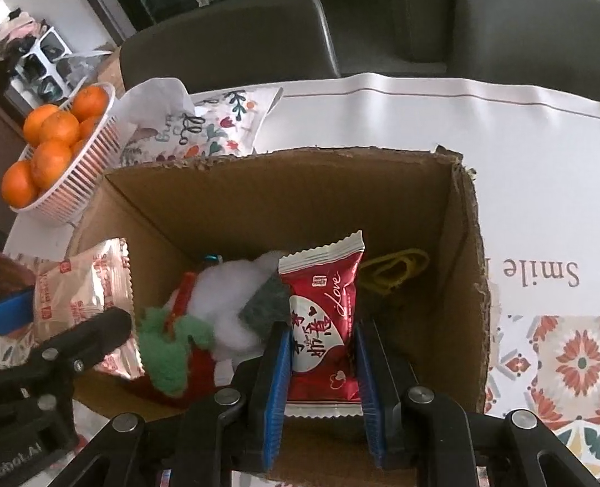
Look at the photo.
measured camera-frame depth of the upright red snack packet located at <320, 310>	4.4 inches
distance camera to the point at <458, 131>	13.2 inches
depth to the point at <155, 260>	10.9 inches
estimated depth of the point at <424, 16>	46.3 inches
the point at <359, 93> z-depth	15.4 inches
